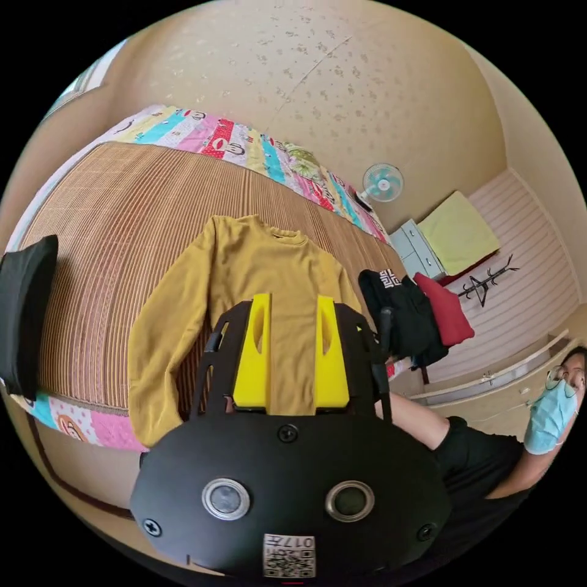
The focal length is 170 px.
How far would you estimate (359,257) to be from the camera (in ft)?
3.295

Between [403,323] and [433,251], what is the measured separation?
241.0 centimetres

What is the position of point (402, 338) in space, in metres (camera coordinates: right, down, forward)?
(0.503, 0.182, 0.723)

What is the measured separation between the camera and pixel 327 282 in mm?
671

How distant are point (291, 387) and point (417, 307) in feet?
2.411

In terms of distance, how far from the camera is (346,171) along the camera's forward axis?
64.22 inches

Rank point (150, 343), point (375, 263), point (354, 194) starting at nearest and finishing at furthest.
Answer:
point (150, 343)
point (375, 263)
point (354, 194)

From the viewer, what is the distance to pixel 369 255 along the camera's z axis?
112.7cm

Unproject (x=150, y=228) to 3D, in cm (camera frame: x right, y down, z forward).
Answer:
(-40.5, -19.9, 35.4)

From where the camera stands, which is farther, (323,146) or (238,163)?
(323,146)

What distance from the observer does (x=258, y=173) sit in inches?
30.58

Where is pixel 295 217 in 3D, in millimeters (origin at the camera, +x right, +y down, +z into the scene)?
(-3, -403, 790)

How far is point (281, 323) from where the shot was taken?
18.70 inches

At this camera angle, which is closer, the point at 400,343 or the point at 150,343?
the point at 150,343

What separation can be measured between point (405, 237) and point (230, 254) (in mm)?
2956

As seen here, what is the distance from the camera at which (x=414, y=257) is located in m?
2.313

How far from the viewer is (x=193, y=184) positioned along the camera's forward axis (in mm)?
498

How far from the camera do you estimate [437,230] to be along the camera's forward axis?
2125 mm

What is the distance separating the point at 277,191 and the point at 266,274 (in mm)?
560

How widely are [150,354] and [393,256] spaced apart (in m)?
1.784

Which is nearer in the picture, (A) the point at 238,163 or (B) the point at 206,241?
(B) the point at 206,241

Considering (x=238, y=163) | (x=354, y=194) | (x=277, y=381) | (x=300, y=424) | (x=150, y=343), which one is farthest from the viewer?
(x=354, y=194)

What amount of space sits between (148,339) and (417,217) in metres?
3.560
